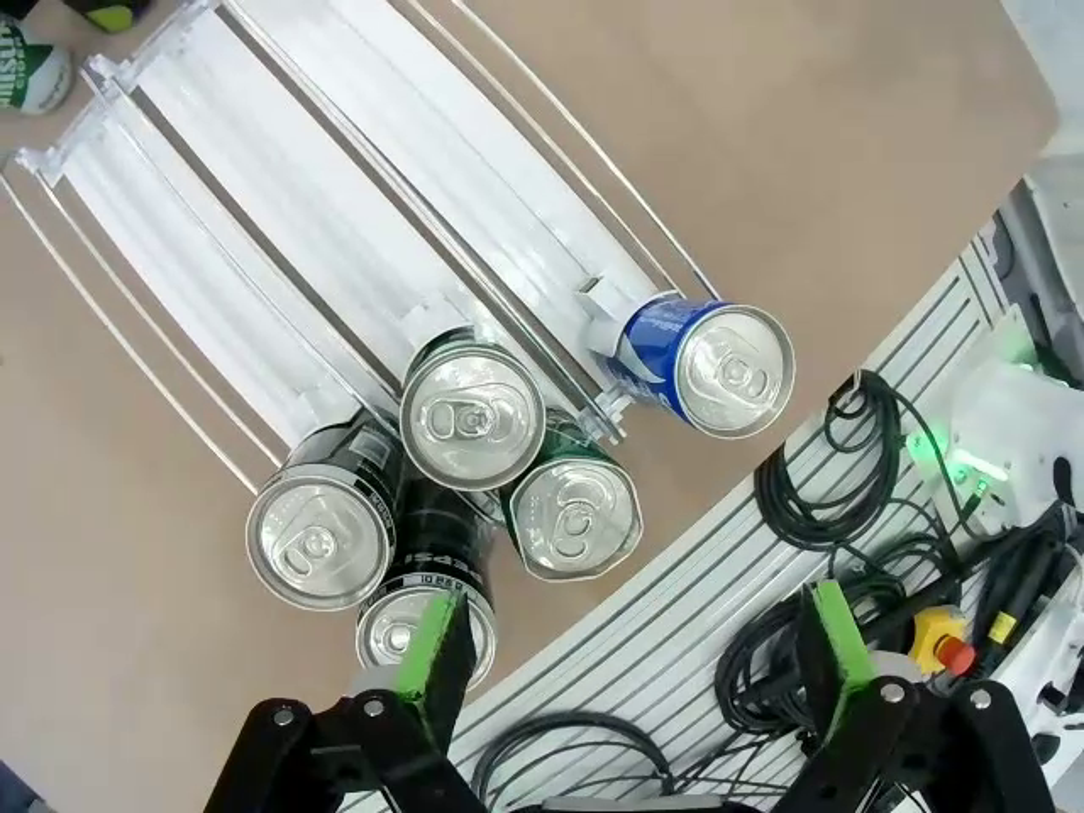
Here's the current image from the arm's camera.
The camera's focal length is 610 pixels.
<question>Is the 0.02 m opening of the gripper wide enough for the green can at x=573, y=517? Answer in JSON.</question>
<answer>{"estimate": false}</answer>
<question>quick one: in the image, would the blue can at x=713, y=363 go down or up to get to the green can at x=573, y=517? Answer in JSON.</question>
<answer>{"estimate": "down"}</answer>
